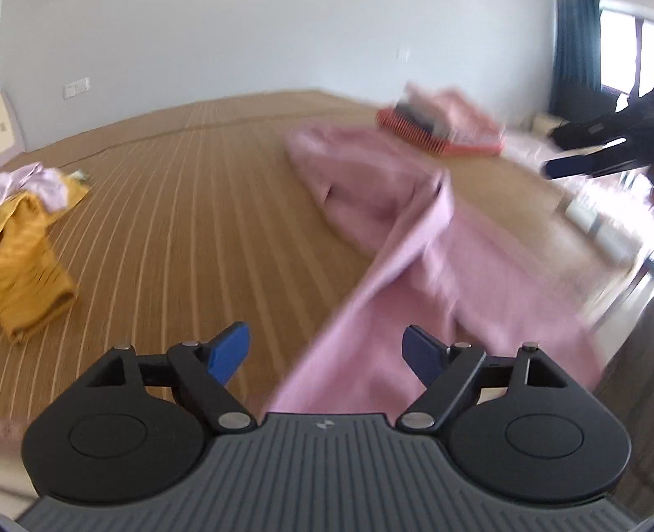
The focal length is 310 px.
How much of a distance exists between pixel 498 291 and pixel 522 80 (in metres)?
3.06

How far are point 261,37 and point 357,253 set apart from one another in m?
1.69

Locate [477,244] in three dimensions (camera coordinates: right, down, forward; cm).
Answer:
(16.5, -2.3, 31.4)

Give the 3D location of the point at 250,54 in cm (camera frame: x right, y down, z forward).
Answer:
(-42.9, -117.1, 140.7)

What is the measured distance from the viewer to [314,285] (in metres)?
0.27

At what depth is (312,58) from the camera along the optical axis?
5.050 feet

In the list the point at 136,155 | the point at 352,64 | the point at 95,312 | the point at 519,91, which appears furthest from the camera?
the point at 519,91

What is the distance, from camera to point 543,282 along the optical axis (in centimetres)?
26.7

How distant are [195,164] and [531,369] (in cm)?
56.9

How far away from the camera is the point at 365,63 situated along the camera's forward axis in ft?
5.44

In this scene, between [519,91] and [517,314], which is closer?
[517,314]

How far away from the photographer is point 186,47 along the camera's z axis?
1.24m

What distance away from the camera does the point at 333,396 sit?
189mm

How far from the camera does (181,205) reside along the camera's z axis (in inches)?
14.66

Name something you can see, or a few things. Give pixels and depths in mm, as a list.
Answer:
- pink garment [393,227]: 325 mm
- striped bamboo mat [182,211]: 360 mm

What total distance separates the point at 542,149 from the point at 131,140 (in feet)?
8.73

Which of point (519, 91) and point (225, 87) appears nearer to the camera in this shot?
point (225, 87)

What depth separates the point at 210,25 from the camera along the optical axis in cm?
121.3
